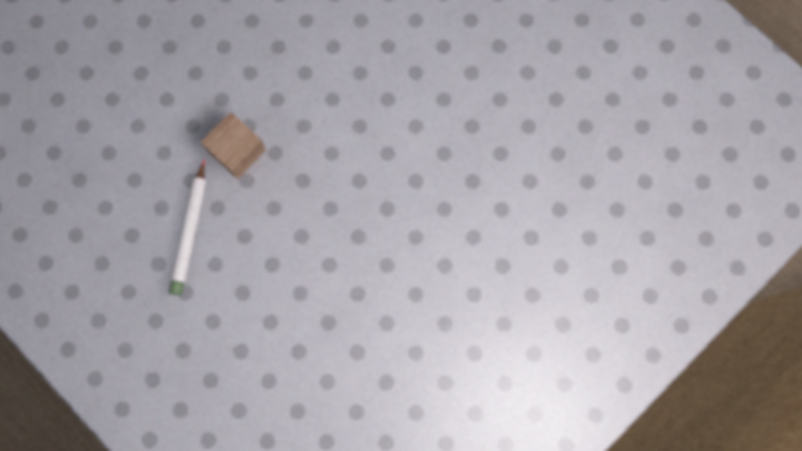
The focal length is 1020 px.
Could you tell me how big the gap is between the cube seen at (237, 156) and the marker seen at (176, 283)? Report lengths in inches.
0.3 inches
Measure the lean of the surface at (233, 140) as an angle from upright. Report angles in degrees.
90 degrees
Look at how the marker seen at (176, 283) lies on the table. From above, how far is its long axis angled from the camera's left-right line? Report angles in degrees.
80 degrees
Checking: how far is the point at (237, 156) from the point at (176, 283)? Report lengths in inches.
5.0 inches
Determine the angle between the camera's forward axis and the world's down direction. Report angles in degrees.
10 degrees
